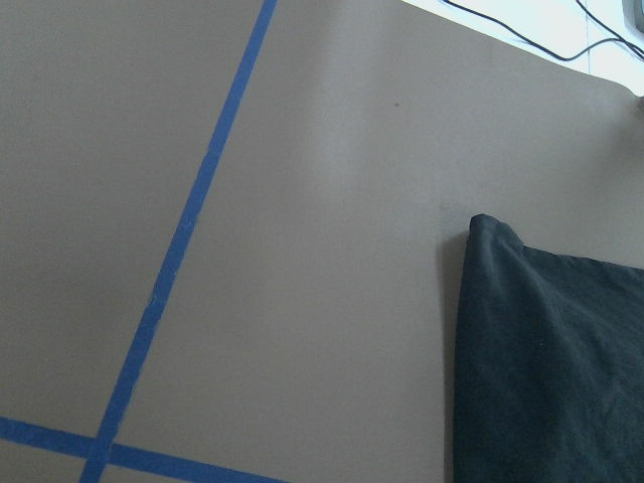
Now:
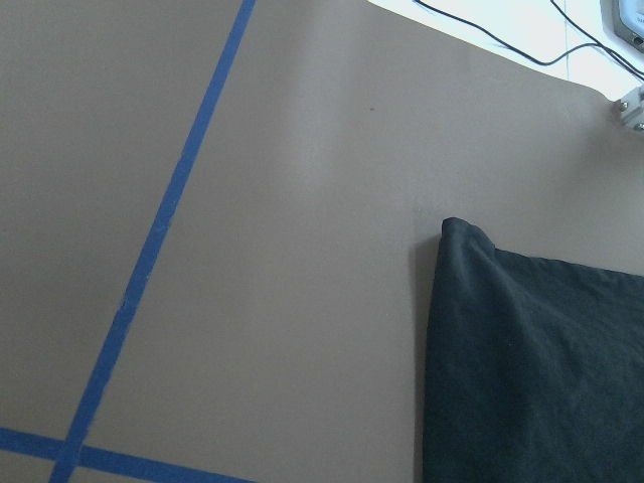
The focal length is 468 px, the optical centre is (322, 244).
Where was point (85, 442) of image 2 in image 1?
[115, 440]
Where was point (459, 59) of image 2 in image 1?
[484, 54]
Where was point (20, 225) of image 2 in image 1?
[48, 222]
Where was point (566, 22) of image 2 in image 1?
[586, 17]
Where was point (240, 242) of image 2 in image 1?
[267, 238]
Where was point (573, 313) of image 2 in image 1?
[603, 312]
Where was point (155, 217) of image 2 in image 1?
[182, 214]
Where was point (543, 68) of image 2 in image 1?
[566, 63]
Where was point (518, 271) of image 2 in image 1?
[547, 269]
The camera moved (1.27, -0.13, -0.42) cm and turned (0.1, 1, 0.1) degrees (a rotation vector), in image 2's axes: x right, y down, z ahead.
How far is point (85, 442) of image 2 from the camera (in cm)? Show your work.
Match in image 1: (115, 440)
Lens distortion: small
With the camera's turn undone = (115, 440) rotated by (-0.1, -1, -0.1) degrees = (105, 443)
Shift in x = 105 - 85 = 20 px
Pixels from centre = 105 - 322 = -217 px
Depth = (focal length * move right - pixels from centre * move ahead) / shift = (468 * 1.27 - (-217) * (-0.42)) / 20 = (594.36 - 91.14) / 20 = 503.22 / 20 = 25.2 cm
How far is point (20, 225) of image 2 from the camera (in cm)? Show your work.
Match in image 1: (48, 222)
Lens distortion: small
With the camera's turn undone = (48, 222) rotated by (-0.1, -1, -0.1) degrees = (37, 223)
Shift in x = 37 - 20 = 17 px
Pixels from centre = 37 - 322 = -285 px
Depth = (focal length * move right - pixels from centre * move ahead) / shift = (468 * 1.27 - (-285) * (-0.42)) / 17 = (594.36 - 119.7) / 17 = 474.66 / 17 = 27.9 cm
